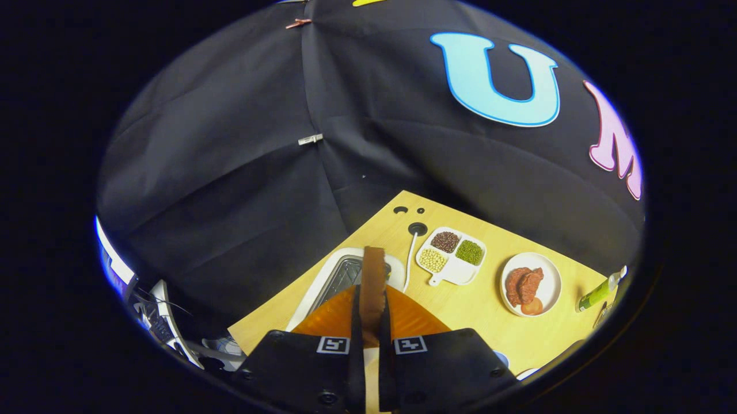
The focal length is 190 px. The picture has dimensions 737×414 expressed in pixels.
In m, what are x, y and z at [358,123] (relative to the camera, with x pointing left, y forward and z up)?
(0.055, 0.627, 0.391)

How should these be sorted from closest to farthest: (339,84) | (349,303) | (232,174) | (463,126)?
1. (349,303)
2. (463,126)
3. (232,174)
4. (339,84)

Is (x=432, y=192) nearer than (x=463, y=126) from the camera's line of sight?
No

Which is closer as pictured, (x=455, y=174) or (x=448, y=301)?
(x=448, y=301)

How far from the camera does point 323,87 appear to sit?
52.9 cm

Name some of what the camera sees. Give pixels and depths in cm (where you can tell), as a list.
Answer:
- white divided dish [453,256]: 40.8 cm
- white toaster [323,288]: 23.4 cm
- round white plate [531,284]
- green tube [599,291]
- white cable [409,259]
- wooden table [473,311]: 30.6 cm

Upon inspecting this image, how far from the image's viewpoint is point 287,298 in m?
0.372

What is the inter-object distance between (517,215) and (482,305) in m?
0.330

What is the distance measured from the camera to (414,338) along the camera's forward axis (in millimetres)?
66

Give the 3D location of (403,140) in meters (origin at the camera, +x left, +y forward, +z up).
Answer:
(-0.099, 0.571, 0.279)

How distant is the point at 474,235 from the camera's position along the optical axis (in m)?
0.472

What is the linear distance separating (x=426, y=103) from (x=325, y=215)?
2.160 ft

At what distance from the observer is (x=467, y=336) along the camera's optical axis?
0.061 m

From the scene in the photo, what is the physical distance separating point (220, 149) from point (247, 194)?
20.2 cm

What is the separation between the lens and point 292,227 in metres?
0.722

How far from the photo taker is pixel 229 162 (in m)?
0.443

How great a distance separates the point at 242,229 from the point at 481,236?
2.540 ft

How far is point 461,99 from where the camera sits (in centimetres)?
35.0
